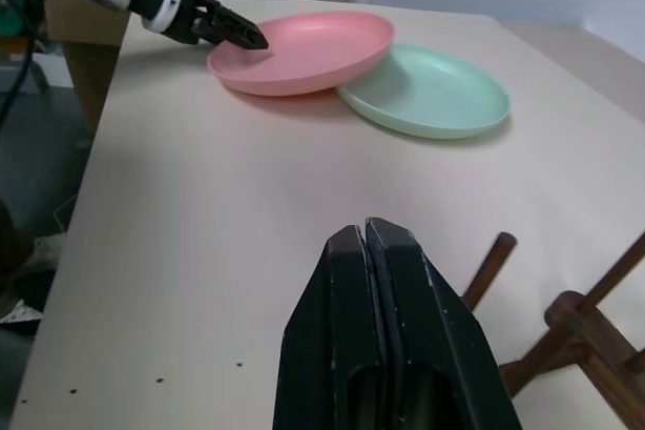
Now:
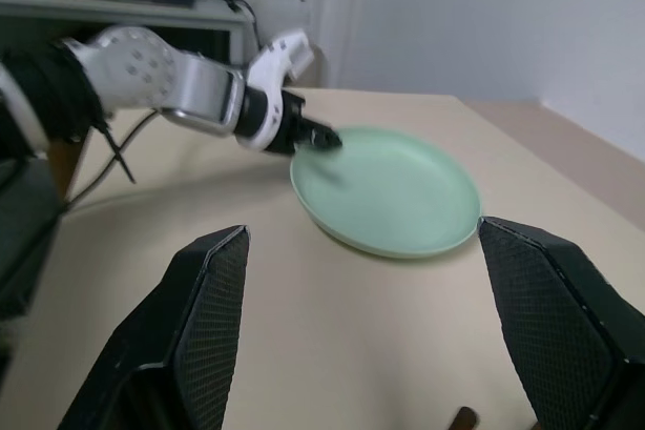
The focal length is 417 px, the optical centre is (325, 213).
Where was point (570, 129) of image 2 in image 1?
[613, 54]
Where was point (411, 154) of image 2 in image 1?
[446, 63]
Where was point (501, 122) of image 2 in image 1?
[540, 43]
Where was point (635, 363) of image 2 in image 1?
on the gripper
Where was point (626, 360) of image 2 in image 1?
on the gripper
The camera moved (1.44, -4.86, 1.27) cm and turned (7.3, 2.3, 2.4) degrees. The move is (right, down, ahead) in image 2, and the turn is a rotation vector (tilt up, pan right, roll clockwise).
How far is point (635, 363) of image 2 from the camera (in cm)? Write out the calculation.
In image 1: it moves with the camera, so can't triangulate
Depth ≈ 5.6 cm
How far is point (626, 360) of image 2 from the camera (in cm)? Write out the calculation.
In image 1: it moves with the camera, so can't triangulate
Depth ≈ 5.6 cm
